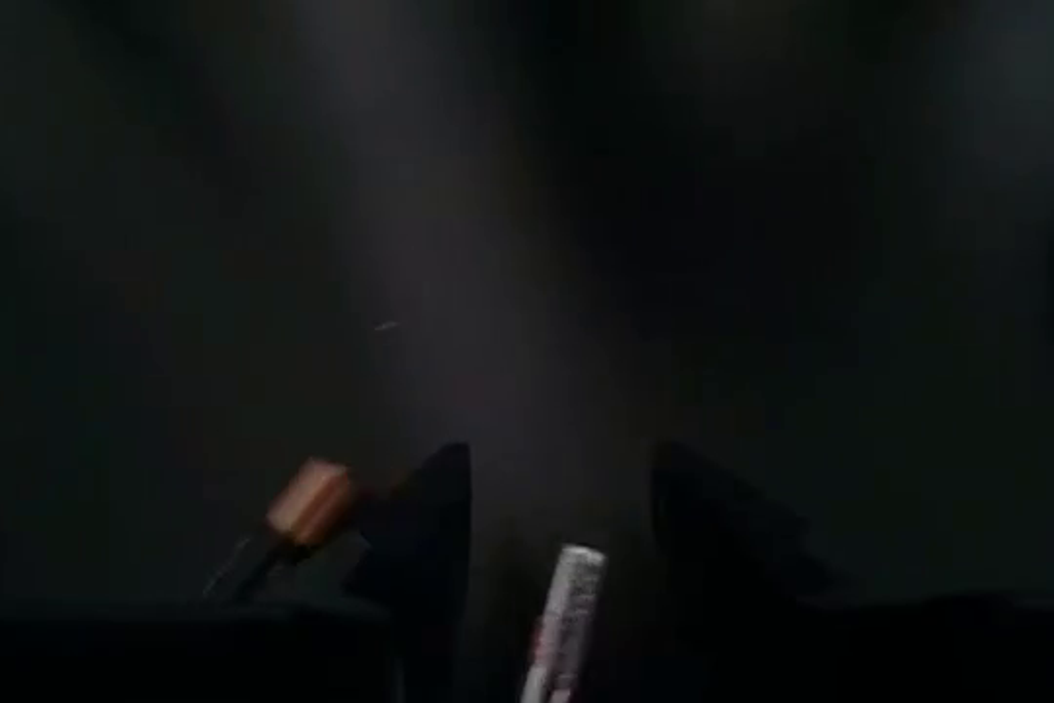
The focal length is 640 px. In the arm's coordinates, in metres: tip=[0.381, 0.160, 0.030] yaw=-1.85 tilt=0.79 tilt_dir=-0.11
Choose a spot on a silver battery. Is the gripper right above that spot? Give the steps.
Silver battery: at (567, 606)
Spot straight below the gripper: (565, 503)
Gap right in the image ~ -0.001 m
Gap up in the image ~ -0.022 m
Image right, in the arm's axes = (cos(yaw), sin(yaw)) = (cos(-1.85), sin(-1.85)) = (-0.276, -0.961)
Image up, in the arm's axes = (-sin(yaw), cos(yaw)) = (0.961, -0.276)
Move = gap right * image right + gap up * image up = -0.001 * (-0.276, -0.961) + (-0.022) * (0.961, -0.276) = (-0.021, 0.007) m
Goal = tip + move = (0.381, 0.160) + (-0.021, 0.007) = (0.360, 0.167) m
Distance to move = sqrt((-0.021)**2 + 0.007**2) = 0.022 m
Lined up (within 0.02 m)? 0.022 >= 0.02, so no
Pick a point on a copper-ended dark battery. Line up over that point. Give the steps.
Copper-ended dark battery: at (305, 500)
Spot straight below the gripper: (565, 503)
Gap right in the image ~ -0.057 m
Gap up in the image ~ 0.000 m
Image right, in the arm's axes = (cos(yaw), sin(yaw)) = (cos(-1.85), sin(-1.85)) = (-0.276, -0.961)
Image up, in the arm's axes = (-sin(yaw), cos(yaw)) = (0.961, -0.276)
Move = gap right * image right + gap up * image up = -0.057 * (-0.276, -0.961) + 0.000 * (0.961, -0.276) = (0.016, 0.055) m
Goal = tip + move = (0.381, 0.160) + (0.016, 0.055) = (0.397, 0.215) m
Distance to move = sqrt(0.016**2 + 0.055**2) = 0.057 m
Lined up before the move (within 0.02 m)? 0.057 >= 0.02, so no
